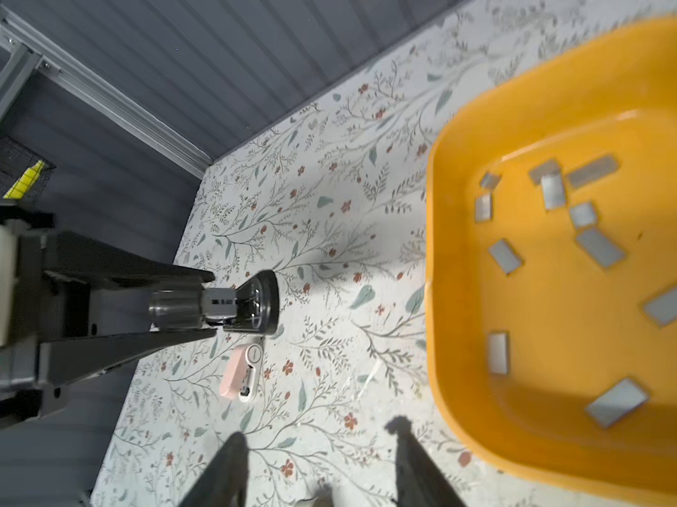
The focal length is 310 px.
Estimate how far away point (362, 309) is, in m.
0.329
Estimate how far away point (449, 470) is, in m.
0.227
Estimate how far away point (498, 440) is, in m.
0.178
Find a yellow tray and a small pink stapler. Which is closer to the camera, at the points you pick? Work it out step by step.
Yellow tray: at (665, 95), depth ≈ 20.2 cm
Small pink stapler: at (241, 374), depth ≈ 38.1 cm
Depths: 20.2 < 38.1
Answer: yellow tray
